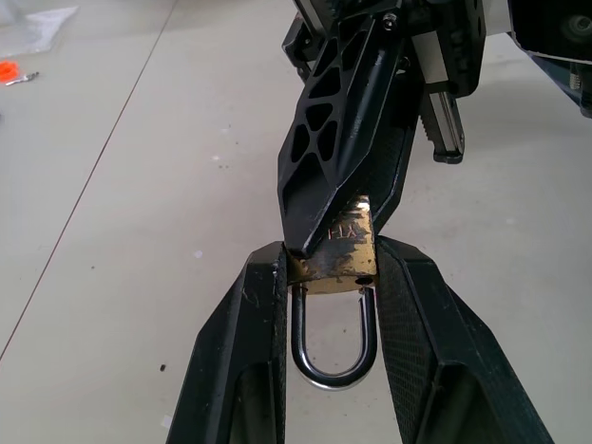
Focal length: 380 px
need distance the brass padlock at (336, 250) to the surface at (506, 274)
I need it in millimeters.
About 147 millimetres, straight-line.
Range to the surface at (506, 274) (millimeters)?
195 millimetres from the camera.
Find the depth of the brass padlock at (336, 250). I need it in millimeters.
Looks like 90 millimetres.
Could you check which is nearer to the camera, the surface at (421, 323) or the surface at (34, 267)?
The surface at (421, 323) is nearer the lens.
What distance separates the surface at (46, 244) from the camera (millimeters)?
Somewhere near 243 millimetres.
